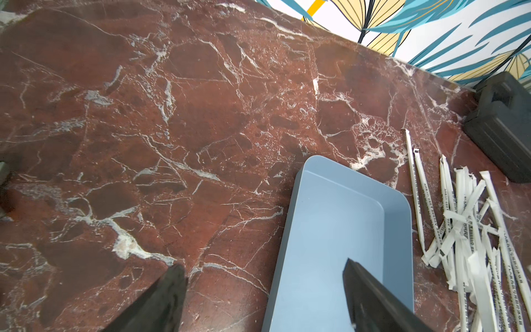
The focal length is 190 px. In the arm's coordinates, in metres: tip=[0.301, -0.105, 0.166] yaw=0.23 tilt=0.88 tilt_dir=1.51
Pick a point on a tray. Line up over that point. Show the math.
Tray: pixel (349, 216)
Where the gripper would land: (225, 253)
Gap right in the image ≈ 0.187 m
Gap up in the image ≈ 0.045 m
Image right, in the arm's axes = (cos(yaw), sin(yaw)) = (cos(0.23), sin(0.23)) = (0.974, 0.228)
Image up, in the arm's axes = (-sin(yaw), cos(yaw)) = (-0.228, 0.974)
Move = gap right · image right + gap up · image up = 0.187 · (0.974, 0.228) + 0.045 · (-0.228, 0.974) = (0.172, 0.086) m
Target = tip + move = (0.301, -0.105) + (0.172, 0.086) = (0.473, -0.019) m
Distance to move = √(0.172² + 0.086²) = 0.192 m
Lined up before the move (within 0.02 m)? 0.192 ≥ 0.02, so no
